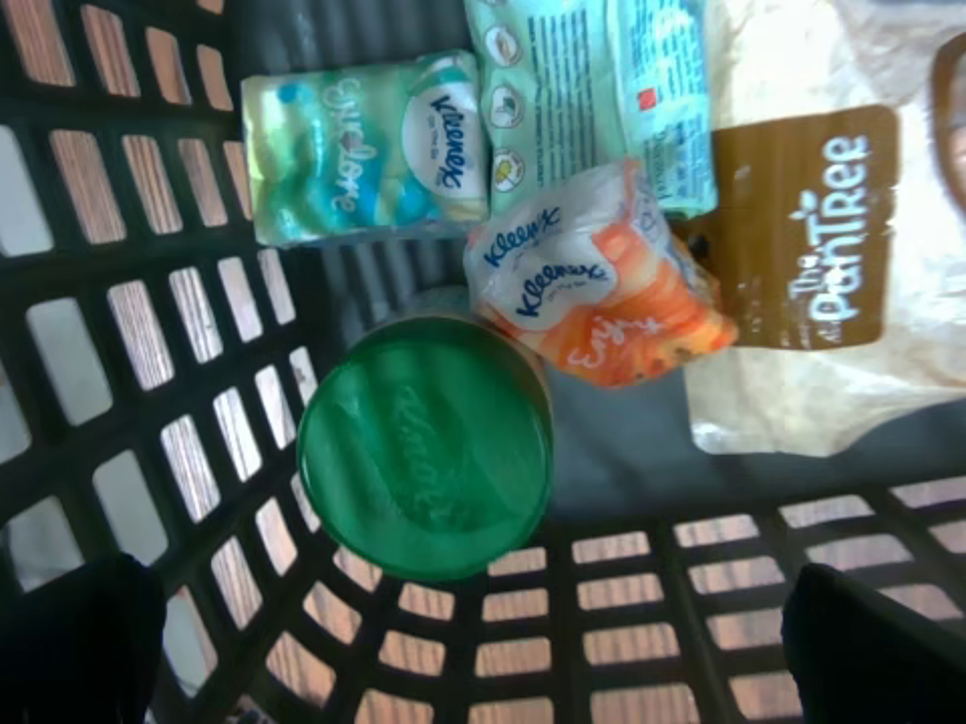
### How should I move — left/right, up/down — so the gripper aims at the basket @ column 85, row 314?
8.3 cm left / 1.9 cm up

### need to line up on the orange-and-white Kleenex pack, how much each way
3.3 cm right / 1.5 cm up

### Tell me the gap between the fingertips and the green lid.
7.3 cm

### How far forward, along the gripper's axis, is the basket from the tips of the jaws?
6.1 cm

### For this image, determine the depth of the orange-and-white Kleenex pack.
17.3 cm

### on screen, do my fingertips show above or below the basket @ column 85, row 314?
below

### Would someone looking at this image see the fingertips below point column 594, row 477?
yes

